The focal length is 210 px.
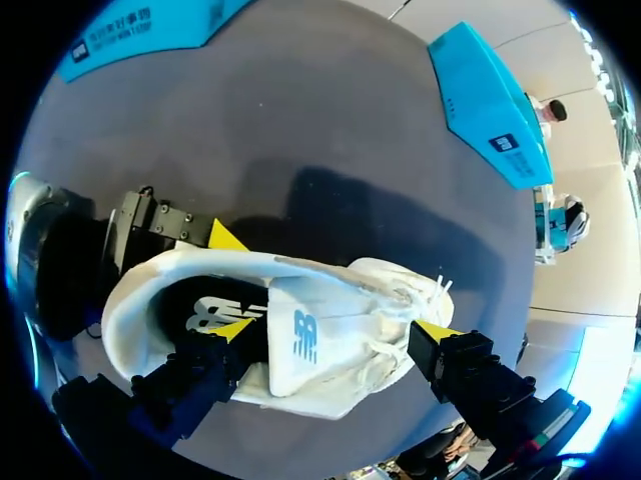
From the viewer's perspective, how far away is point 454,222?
0.284m

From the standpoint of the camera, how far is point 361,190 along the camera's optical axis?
218 millimetres

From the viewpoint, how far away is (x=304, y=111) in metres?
0.193

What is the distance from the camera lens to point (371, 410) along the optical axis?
22.4 centimetres

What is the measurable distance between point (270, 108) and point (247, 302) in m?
0.187

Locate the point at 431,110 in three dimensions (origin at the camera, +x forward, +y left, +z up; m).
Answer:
(0.278, -0.164, 0.231)

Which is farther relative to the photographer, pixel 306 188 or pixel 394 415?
pixel 394 415

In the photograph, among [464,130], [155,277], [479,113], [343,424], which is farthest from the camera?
[464,130]

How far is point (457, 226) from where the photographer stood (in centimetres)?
28.7

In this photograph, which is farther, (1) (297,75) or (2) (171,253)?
(1) (297,75)

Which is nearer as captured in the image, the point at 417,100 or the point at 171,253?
the point at 171,253

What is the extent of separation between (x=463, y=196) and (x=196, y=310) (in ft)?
1.240

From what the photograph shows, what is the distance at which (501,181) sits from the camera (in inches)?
15.08

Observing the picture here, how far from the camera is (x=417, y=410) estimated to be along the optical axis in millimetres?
264

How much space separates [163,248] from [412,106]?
1.193ft

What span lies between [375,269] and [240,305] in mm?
125

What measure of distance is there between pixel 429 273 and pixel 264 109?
278 millimetres

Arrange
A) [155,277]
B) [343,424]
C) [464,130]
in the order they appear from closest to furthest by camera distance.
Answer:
[155,277]
[343,424]
[464,130]

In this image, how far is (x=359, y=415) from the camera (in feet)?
0.710

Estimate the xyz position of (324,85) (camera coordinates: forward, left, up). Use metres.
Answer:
(0.201, 0.013, 0.194)

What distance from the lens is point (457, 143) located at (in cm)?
30.1

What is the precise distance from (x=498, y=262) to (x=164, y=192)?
0.560m

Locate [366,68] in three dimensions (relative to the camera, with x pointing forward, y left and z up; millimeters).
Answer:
(227, -46, 263)
